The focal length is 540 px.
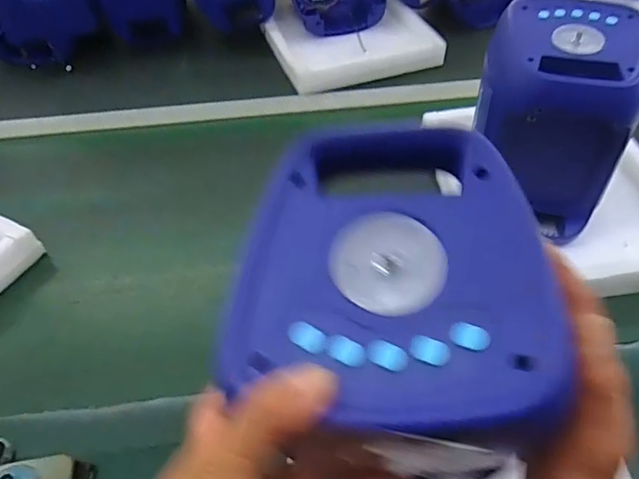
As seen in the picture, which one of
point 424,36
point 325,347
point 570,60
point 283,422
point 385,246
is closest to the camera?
point 283,422

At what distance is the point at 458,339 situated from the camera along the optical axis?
0.23 metres

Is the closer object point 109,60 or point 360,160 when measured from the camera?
point 360,160

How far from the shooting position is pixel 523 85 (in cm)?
54.4

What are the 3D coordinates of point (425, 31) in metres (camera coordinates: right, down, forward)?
(0.212, -0.415, 1.045)

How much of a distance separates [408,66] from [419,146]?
2.607ft

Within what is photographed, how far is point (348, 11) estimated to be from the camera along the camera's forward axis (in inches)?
41.91

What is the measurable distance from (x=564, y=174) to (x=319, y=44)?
2.009 ft

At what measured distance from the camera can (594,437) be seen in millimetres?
238

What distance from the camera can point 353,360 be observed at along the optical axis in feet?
0.76

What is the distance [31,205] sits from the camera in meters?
0.86

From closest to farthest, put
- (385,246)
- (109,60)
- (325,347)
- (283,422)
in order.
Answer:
(283,422)
(325,347)
(385,246)
(109,60)

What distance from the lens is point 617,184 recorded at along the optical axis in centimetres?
73.4

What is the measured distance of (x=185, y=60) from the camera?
1161 millimetres

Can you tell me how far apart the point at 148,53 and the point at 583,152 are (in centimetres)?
91.5

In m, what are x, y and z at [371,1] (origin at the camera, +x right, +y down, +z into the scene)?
(0.105, -0.484, 1.076)

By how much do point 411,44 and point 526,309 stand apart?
90.5 centimetres

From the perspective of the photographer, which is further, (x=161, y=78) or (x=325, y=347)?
(x=161, y=78)

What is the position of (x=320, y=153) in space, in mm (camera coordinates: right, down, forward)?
(1, -47, 291)

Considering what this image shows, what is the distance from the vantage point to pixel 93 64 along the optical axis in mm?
1138

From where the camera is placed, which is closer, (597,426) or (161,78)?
(597,426)

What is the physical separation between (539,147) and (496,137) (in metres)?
0.05

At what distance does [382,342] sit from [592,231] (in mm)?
573
